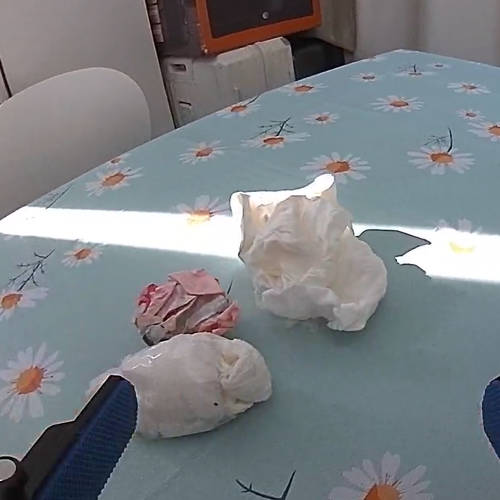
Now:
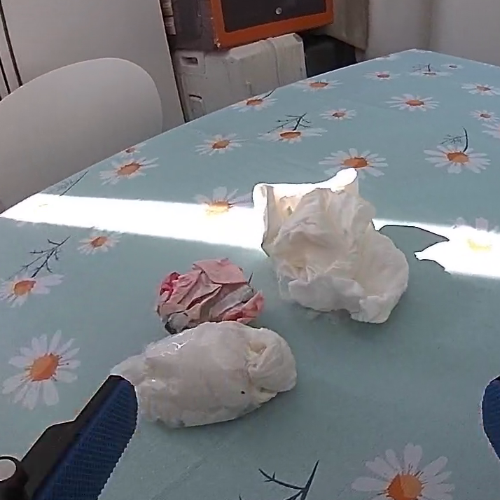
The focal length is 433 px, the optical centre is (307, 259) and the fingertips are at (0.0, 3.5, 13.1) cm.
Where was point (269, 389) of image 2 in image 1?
[244, 400]
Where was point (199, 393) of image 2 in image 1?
[173, 406]
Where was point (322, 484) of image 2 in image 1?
[299, 495]
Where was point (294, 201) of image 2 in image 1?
[270, 209]
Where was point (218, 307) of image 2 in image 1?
[194, 318]
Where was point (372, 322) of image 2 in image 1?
[348, 330]
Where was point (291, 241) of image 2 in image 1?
[266, 250]
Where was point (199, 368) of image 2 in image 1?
[172, 381]
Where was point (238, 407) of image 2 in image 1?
[213, 418]
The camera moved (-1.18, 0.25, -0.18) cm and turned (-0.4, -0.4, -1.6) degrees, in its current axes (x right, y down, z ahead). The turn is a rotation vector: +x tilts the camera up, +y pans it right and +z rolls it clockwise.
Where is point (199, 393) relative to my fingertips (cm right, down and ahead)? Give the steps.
Same point in image 1: (173, 406)
Lens distortion: too large to triangulate
Estimated depth ~ 17.5 cm
Right of the camera ~ -4.6 cm
Down from the camera ~ 5.7 cm
From the fingertips = (right, down, depth) - fingertips = (-4.6, 5.7, 17.5) - (0.0, 3.5, 13.1) = (-4.6, 2.2, 4.4) cm
Would the fingertips close on that exact spot? no
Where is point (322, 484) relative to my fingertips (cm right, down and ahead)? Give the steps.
Same point in image 1: (299, 495)
Lens distortion: too large to triangulate
Estimated depth ~ 16.8 cm
Right of the camera ~ 0.7 cm
Down from the camera ~ 9.7 cm
From the fingertips = (right, down, depth) - fingertips = (0.7, 9.7, 16.8) - (0.0, 3.5, 13.1) = (0.7, 6.2, 3.7) cm
Would the fingertips close on that exact spot? no
